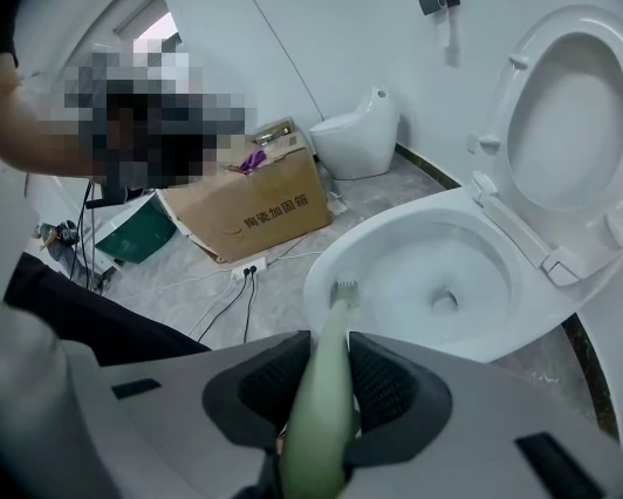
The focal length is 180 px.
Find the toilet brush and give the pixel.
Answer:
(324, 389)

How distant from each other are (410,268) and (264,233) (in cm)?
80.3

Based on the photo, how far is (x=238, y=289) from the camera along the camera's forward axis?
95.3 centimetres

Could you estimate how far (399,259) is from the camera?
1.401 ft

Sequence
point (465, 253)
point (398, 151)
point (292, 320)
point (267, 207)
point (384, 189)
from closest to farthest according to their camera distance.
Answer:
1. point (465, 253)
2. point (292, 320)
3. point (267, 207)
4. point (384, 189)
5. point (398, 151)

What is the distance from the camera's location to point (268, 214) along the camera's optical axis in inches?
36.65

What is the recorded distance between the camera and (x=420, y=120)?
2.964 ft

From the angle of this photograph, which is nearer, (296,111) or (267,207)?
(267,207)

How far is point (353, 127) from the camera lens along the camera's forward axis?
3.262ft

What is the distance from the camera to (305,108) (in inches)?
56.41

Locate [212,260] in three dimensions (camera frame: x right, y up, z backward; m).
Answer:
(-0.719, -0.081, -1.221)

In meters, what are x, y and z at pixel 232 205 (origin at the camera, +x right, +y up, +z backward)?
(-0.404, 0.220, -0.862)

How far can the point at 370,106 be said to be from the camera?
89.2cm

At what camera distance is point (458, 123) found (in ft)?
1.981

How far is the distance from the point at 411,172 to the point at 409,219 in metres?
1.087

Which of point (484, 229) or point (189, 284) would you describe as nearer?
point (484, 229)

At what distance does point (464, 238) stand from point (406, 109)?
1.276m

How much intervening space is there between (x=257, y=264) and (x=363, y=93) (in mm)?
1772
